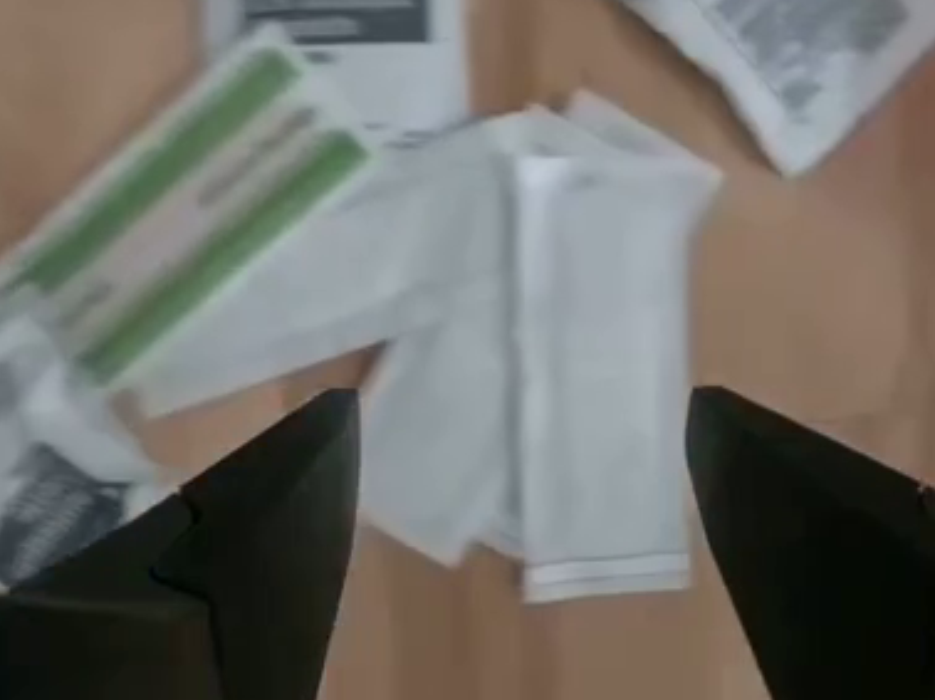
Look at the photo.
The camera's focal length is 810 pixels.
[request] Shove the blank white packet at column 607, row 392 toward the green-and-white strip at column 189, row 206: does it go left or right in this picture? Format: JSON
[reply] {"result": "left"}
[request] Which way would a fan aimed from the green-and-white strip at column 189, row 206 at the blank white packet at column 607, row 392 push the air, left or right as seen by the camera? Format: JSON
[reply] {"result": "right"}
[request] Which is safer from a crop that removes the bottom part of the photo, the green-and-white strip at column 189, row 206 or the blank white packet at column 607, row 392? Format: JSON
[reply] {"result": "the green-and-white strip"}
